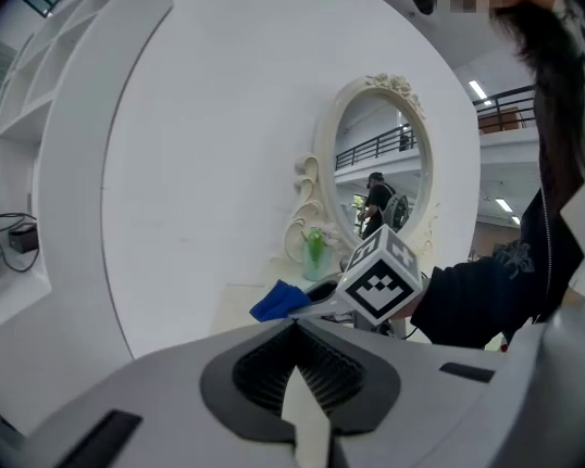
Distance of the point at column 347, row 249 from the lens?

19.9 in

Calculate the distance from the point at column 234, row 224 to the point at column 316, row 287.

12.7 in

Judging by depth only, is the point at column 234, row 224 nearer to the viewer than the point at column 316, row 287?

No

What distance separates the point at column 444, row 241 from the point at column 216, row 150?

39.8 in

